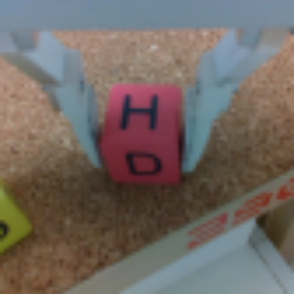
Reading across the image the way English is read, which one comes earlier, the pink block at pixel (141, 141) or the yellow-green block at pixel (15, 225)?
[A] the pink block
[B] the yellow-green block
[B] the yellow-green block
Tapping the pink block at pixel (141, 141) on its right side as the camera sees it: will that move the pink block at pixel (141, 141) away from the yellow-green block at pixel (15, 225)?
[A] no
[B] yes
[A] no
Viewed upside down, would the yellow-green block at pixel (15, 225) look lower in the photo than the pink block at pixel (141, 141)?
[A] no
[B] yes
[A] no
